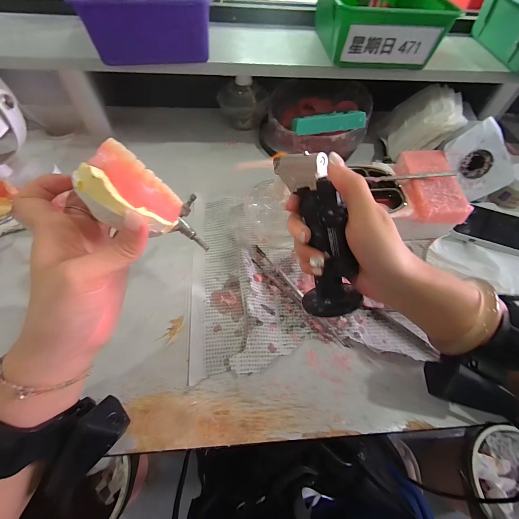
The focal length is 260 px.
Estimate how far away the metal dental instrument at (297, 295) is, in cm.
32.3
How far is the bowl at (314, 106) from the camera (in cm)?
47.8
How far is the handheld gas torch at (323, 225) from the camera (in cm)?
24.6
